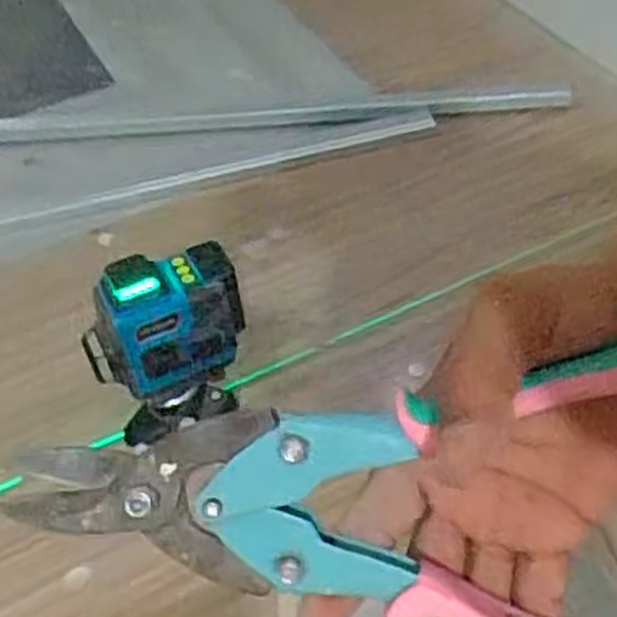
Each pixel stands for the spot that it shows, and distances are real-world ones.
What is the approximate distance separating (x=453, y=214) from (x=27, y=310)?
1.666 ft

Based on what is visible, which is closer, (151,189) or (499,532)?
(499,532)

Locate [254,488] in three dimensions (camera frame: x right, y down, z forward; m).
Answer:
(-0.018, 0.059, 0.286)

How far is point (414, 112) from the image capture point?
1171mm

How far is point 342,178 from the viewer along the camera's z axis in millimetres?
1112

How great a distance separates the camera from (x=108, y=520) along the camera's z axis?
0.300 meters

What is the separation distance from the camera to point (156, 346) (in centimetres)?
71.8

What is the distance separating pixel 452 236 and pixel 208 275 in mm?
415

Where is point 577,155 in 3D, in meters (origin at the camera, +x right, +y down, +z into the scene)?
(0.335, -0.191, 1.086)

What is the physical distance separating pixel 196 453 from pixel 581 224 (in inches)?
32.46

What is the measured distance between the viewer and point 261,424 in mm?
284

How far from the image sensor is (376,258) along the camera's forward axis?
40.20 inches

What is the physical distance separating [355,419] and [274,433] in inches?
1.06

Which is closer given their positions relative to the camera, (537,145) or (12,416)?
(12,416)

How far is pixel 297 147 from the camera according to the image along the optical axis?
1.123m

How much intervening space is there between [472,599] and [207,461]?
4.02 inches

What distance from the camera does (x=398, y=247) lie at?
1035 millimetres

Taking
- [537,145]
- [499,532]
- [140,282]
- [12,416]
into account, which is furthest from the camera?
[537,145]

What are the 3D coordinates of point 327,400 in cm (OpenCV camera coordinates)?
(2.0, 9.5, 89.7)

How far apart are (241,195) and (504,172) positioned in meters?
0.327

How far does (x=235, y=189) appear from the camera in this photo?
1068 mm

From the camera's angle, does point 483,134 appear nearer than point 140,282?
No

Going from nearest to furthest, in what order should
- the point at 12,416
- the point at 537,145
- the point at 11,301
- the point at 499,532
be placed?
the point at 499,532 < the point at 12,416 < the point at 11,301 < the point at 537,145
